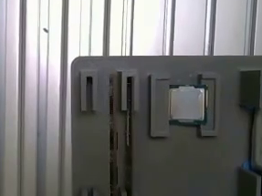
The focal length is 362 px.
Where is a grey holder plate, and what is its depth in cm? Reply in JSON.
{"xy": [159, 178], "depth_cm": 34.6}
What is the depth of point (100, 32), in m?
0.340
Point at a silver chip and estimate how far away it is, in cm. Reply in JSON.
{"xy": [188, 102], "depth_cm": 33.2}
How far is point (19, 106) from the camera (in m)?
0.346
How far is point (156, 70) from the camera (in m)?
0.337
